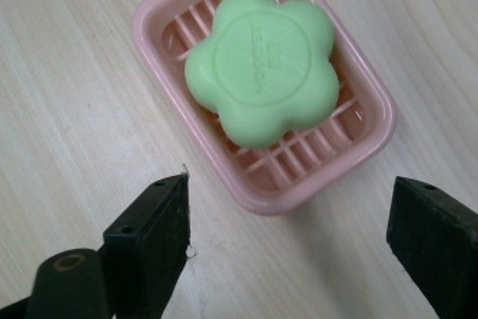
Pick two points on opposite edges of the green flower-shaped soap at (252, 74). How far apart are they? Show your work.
Actual span ~ 6.2 cm
Edges: (185, 74), (335, 74)
Apparent span = 335 - 185 = 150 px
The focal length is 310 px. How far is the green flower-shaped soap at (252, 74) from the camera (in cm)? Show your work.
Distance = focal length * actual span / apparent span = 310 * 6.2 / 150 = 12.8 cm
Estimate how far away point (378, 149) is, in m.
0.136
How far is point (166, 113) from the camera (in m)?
0.177
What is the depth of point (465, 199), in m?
0.165
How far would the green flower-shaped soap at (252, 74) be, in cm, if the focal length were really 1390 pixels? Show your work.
Distance = focal length * actual span / apparent span = 1390 * 6.2 / 150 = 57.5 cm
